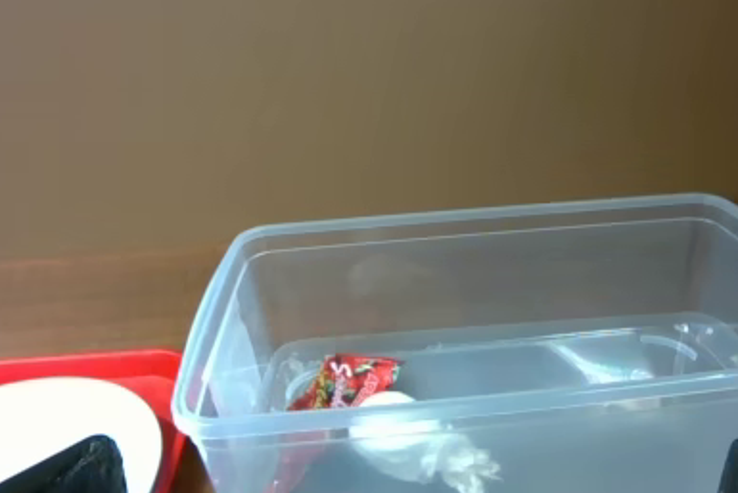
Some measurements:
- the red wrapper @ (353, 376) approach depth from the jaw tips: 24.7 cm
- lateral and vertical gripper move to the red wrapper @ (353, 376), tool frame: Left: 4.4 cm and down: 16.9 cm
